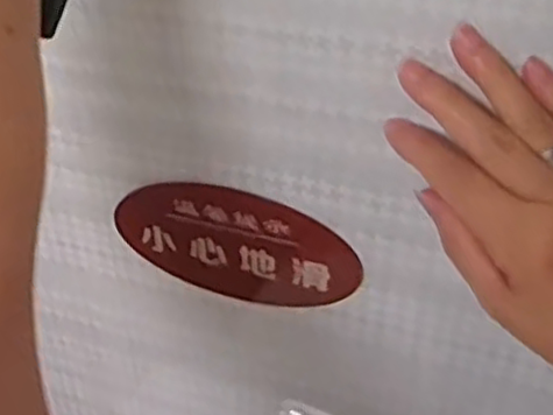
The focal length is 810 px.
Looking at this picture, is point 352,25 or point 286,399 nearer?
point 352,25

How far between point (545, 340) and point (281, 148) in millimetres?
149

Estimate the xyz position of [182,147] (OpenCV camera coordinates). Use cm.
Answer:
(-5.1, -3.2, 43.4)

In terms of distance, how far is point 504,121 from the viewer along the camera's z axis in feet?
1.108

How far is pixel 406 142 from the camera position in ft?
1.180

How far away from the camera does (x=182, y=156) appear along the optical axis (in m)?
0.438

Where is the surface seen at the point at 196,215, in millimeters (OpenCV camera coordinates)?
(-45, 4, 456)

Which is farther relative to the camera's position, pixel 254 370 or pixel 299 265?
pixel 254 370

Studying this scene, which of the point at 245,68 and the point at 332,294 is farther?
the point at 332,294

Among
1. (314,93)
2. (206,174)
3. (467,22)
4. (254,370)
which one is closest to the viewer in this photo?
(467,22)

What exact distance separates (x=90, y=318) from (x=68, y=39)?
23.5 cm

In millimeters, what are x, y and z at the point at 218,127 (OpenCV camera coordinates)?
(-30, -41, 415)

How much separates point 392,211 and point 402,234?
0.054ft

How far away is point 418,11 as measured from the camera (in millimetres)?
341

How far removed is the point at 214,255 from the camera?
18.62 inches

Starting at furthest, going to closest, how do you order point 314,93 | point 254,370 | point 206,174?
point 254,370 → point 206,174 → point 314,93

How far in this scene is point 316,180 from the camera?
0.418 m

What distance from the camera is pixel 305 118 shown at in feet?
1.295

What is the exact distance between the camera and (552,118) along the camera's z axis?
338mm

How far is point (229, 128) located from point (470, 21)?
13.4 cm

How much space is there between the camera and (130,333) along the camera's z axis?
566 mm

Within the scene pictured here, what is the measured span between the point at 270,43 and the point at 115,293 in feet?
0.770

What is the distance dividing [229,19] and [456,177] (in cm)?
12.3
